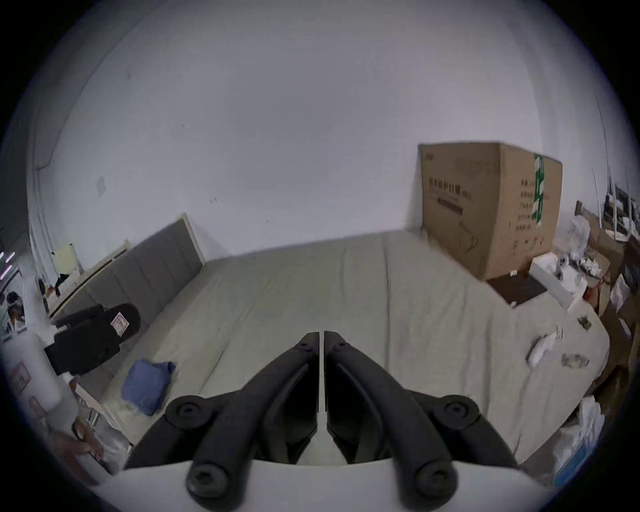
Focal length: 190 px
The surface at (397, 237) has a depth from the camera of 38.9 inches.
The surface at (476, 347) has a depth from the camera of 13.6 inches.
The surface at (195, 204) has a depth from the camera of 40.9 inches.
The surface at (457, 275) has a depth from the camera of 23.9 inches.
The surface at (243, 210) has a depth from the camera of 41.9 inches.
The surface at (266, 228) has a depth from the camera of 43.9 inches.
